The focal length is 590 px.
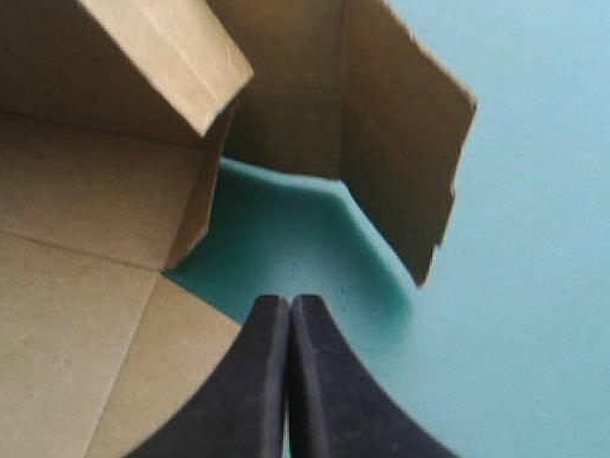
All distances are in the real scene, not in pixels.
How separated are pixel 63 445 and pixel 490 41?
0.445m

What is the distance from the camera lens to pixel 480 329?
1.308 feet

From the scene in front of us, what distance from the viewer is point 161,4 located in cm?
25.5

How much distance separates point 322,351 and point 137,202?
0.348 meters

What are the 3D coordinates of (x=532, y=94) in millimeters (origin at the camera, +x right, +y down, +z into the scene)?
(185, -110, 486)

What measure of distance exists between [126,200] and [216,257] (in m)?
0.077

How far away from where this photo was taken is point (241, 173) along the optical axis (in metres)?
0.451

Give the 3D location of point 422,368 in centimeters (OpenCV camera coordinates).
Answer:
(7.3, 8.7, 38.7)

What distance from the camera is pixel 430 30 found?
51.8 centimetres

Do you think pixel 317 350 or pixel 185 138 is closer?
pixel 317 350

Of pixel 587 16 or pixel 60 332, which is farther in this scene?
pixel 587 16

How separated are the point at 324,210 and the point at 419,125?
0.156 metres

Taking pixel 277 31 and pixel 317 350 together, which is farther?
pixel 277 31

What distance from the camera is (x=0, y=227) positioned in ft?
1.345

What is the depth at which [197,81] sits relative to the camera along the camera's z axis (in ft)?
0.889

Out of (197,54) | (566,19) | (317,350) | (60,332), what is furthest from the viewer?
(566,19)

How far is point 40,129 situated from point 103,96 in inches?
3.46

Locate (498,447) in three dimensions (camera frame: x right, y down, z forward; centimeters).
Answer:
(11.3, 12.7, 36.7)

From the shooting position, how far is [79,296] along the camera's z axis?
15.34 inches

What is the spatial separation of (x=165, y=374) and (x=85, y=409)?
1.91 inches

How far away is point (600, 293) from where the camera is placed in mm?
411

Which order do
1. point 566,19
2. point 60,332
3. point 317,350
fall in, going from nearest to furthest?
point 317,350 < point 60,332 < point 566,19

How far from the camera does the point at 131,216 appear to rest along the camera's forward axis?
415mm
